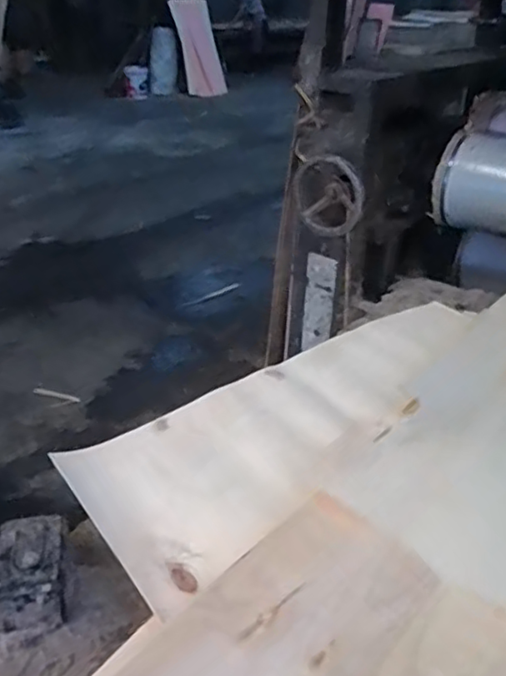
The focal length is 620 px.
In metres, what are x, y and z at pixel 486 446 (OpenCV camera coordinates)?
(0.285, 0.132, 0.754)

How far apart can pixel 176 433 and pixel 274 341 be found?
0.69 meters

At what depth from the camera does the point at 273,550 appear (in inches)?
25.39

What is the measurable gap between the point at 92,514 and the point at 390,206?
943mm

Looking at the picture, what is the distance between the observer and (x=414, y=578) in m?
0.61

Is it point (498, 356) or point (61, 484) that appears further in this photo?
point (61, 484)

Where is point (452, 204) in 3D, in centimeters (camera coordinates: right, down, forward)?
(41.3, -27.5, 126.6)

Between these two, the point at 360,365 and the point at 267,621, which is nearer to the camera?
the point at 267,621

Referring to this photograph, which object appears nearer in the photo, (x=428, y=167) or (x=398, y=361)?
(x=398, y=361)

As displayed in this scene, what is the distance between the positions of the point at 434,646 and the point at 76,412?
181.5 cm

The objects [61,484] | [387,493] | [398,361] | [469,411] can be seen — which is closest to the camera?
[387,493]

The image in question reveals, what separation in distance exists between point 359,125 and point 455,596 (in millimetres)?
827

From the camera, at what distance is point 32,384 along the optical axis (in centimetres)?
254.6

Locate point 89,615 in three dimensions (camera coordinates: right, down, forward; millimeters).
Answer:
(-177, 300, 690)

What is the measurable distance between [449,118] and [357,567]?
1037mm

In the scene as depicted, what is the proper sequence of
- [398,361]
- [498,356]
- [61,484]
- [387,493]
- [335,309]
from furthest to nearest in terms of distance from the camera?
1. [61,484]
2. [335,309]
3. [398,361]
4. [498,356]
5. [387,493]

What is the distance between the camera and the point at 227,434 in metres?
0.89

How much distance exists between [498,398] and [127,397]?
1.66 m

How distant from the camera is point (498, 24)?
1503 millimetres

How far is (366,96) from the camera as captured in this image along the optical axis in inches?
43.29

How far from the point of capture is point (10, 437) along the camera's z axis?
6.715ft

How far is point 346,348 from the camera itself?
1041 millimetres

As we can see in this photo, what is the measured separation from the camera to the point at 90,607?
69.7cm
